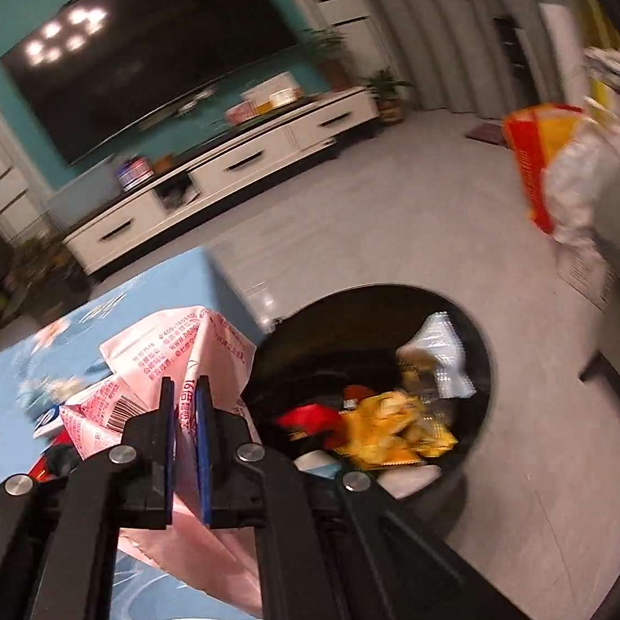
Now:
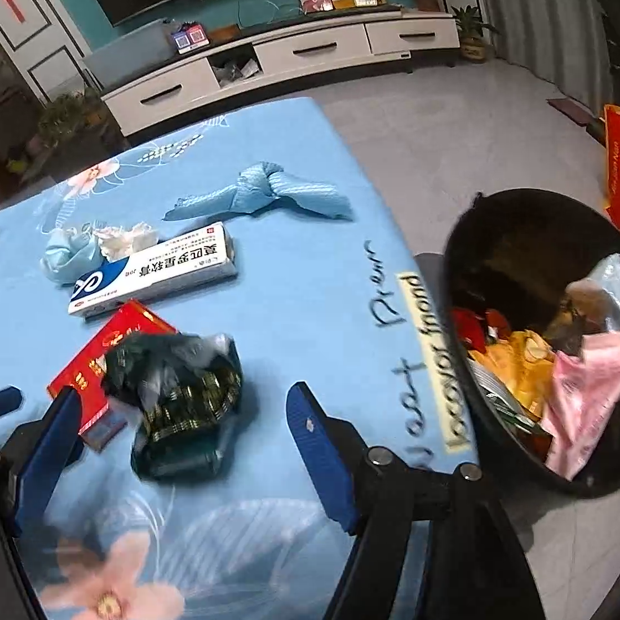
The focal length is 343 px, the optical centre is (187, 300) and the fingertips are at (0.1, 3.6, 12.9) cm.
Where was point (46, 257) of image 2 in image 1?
[19, 399]
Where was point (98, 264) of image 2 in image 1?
[50, 405]
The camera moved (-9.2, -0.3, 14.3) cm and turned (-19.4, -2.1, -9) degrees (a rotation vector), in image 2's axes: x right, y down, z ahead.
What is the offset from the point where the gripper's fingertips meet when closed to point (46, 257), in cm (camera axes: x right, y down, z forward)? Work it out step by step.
Match in image 1: (19, 399)
Lens distortion: too large to triangulate
Estimated depth ≈ 29.0 cm
Right of the camera ≈ -12.8 cm
Down from the camera ≈ -4.0 cm
From the fingertips = (right, down, depth) - fingertips = (-12.8, -4.0, 29.0) - (0.1, 3.6, 12.9) = (-12.9, -7.6, 16.1) cm
Between the fingers? no
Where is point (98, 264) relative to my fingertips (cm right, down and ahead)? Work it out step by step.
Match in image 1: (50, 405)
Lens distortion: too large to triangulate
Estimated depth ≈ 28.7 cm
Right of the camera ≈ -7.7 cm
Down from the camera ≈ -3.1 cm
From the fingertips = (right, down, depth) - fingertips = (-7.7, -3.1, 28.7) - (0.1, 3.6, 12.9) = (-7.8, -6.7, 15.8) cm
Between the fingers? no
